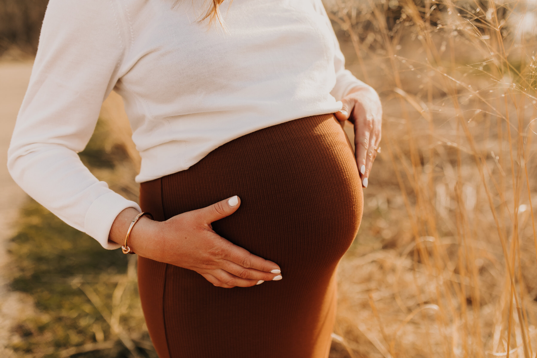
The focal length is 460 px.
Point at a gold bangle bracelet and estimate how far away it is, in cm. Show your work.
Position in the image: (130, 228)
Opposite edges: (123, 253), (144, 212)
Span in pixels = sqrt((144 - 123)^2 + (253 - 212)^2) = 46 px
Actual span ≈ 5.8 cm
Distance from the camera = focal length * actual span / span in pixels = 460 * 5.8 / 46 = 58.0 cm
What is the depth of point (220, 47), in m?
0.56
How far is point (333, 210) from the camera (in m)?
0.60
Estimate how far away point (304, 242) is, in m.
0.59
